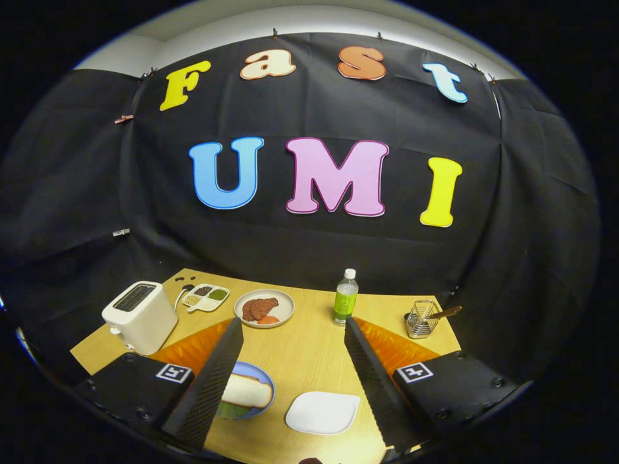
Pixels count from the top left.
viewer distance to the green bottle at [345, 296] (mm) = 551
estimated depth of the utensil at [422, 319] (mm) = 491
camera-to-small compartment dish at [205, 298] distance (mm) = 680
